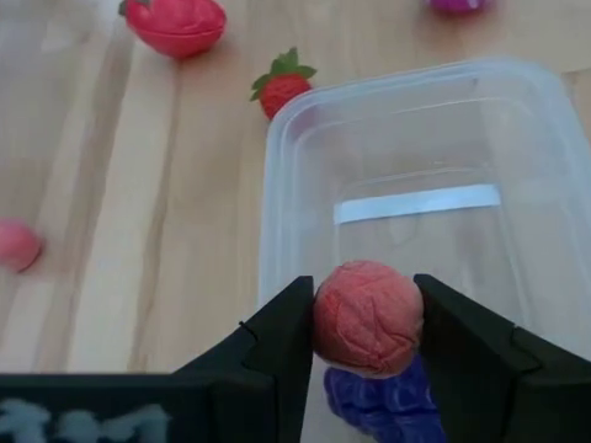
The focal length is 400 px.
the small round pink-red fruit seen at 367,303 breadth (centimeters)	2.4
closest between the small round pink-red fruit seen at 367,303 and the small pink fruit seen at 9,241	small round pink-red fruit
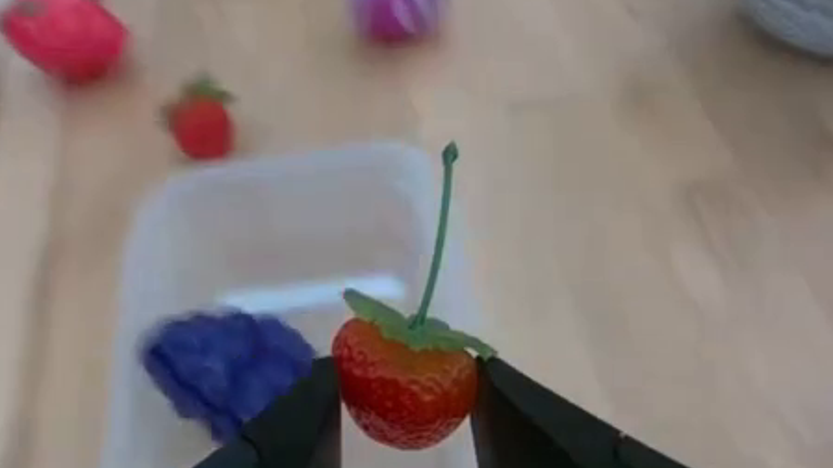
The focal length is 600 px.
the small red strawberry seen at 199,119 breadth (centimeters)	3.2
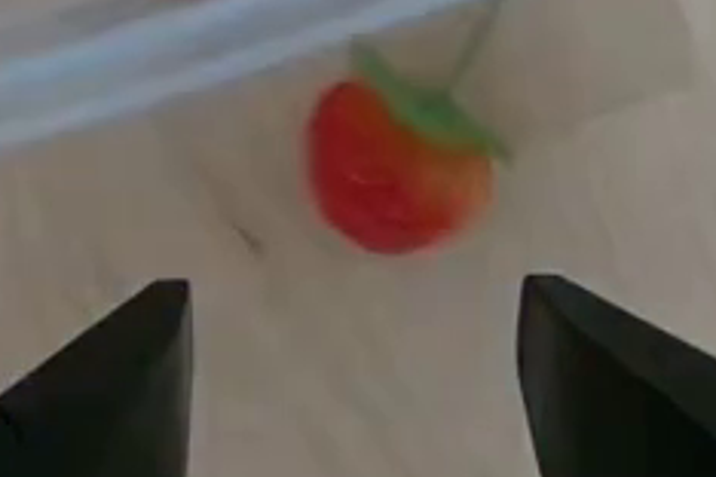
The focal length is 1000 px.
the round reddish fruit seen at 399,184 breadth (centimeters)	2.5
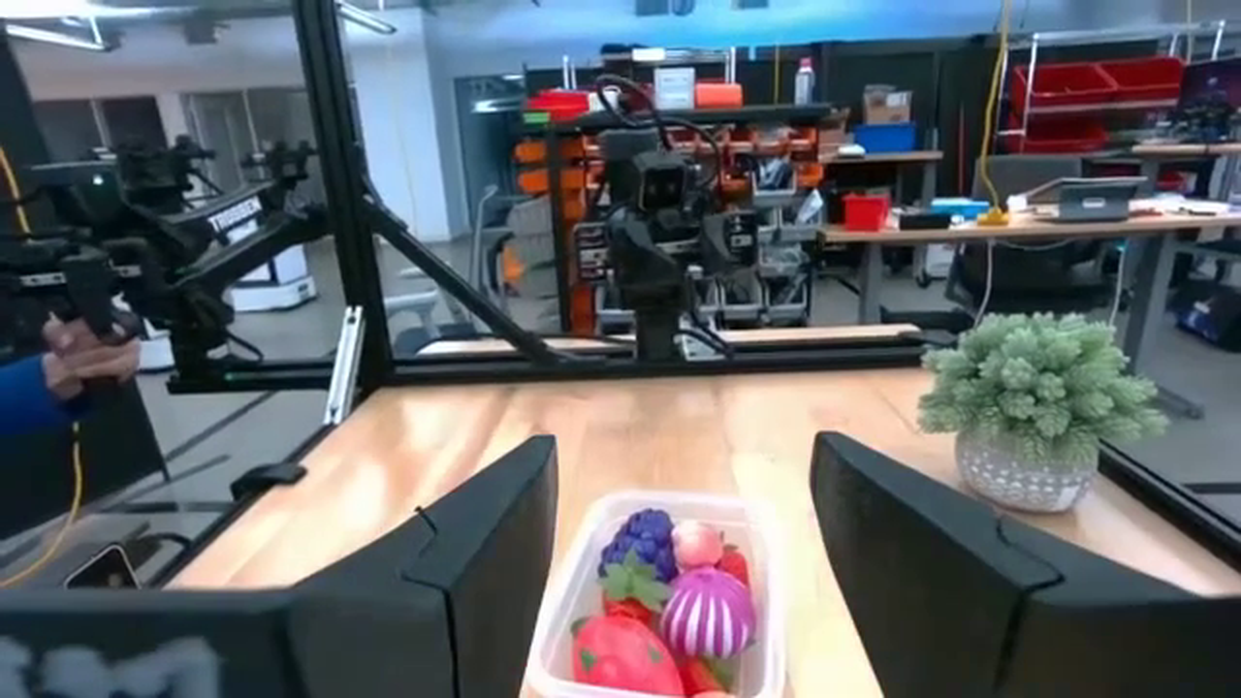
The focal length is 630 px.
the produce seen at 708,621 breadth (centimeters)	5.0
